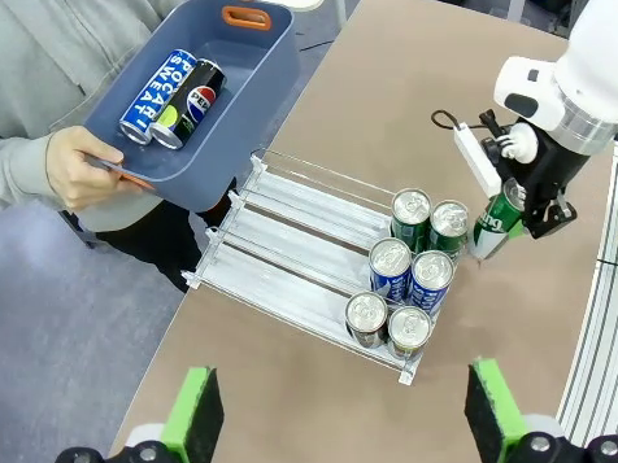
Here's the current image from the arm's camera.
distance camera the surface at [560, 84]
Around 0.360m.

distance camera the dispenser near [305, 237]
Around 0.738m.

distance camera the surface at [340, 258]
Around 0.716m.

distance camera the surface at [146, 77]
Around 0.592m.

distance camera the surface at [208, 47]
Around 0.657m.

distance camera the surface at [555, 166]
Around 0.415m.

